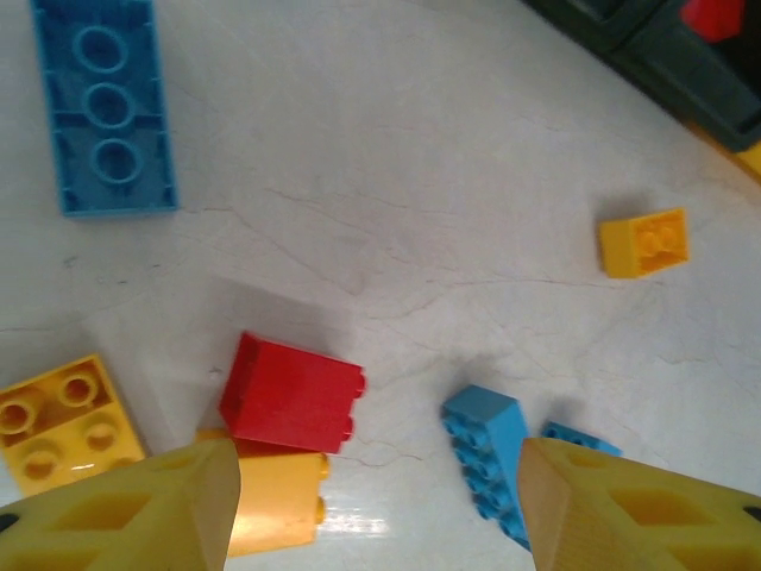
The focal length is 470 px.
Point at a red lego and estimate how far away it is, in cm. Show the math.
Position in the image: (289, 397)
Opposite edges: (278, 443), (306, 351)
Size in the image = √((306 − 278)² + (443 − 351)²) = 96 px
Physical size ≈ 3.1 cm
Depth = focal length × physical size / size in the image = 470 × 3.1 / 96 = 15.2 cm
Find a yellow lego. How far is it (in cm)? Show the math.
Position in the image: (646, 244)
Opposite edges: (640, 216), (650, 273)
Size in the image = √((650 − 640)² + (273 − 216)²) = 58 px
Physical size ≈ 3.1 cm
Depth = focal length × physical size / size in the image = 470 × 3.1 / 58 = 25.1 cm
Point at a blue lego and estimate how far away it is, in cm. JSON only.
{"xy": [96, 44], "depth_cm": 13.7}
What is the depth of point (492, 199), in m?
0.229
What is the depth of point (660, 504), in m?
0.070
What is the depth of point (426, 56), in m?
0.209
